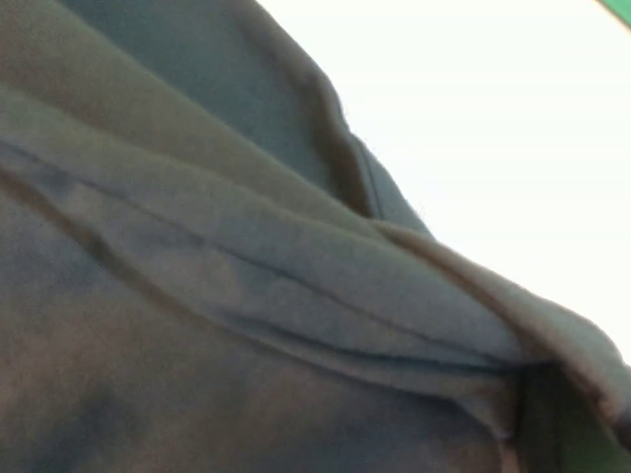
- front-most of the grip located at column 555, row 388, the point at column 462, row 33: the grip located at column 555, row 388
- camera depth of the point at column 124, row 200: 11cm
- estimated 3D distance, the grip located at column 555, row 388 to the point at column 206, row 295: 6cm
- the point at column 462, row 33 to the point at column 137, row 261 dist: 16cm
- less depth (the point at column 206, row 295 vs the point at column 356, row 73): the point at column 206, row 295
- range to the point at column 85, row 150: 11cm
